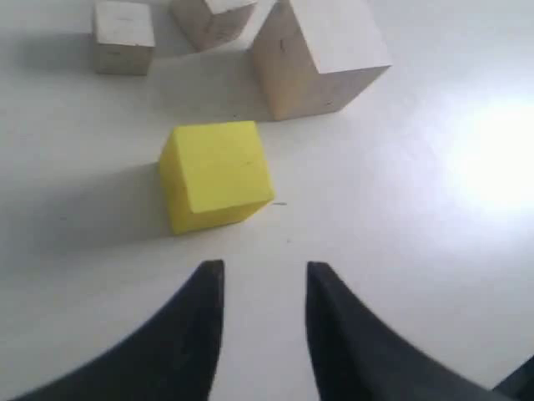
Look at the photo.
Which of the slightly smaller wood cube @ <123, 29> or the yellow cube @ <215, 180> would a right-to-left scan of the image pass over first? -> The yellow cube.
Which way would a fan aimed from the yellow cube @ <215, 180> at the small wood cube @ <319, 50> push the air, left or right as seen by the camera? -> Right.
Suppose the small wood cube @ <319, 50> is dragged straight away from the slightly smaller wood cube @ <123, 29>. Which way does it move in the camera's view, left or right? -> Right.
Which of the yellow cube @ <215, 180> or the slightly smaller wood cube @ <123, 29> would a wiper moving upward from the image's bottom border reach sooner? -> The yellow cube.
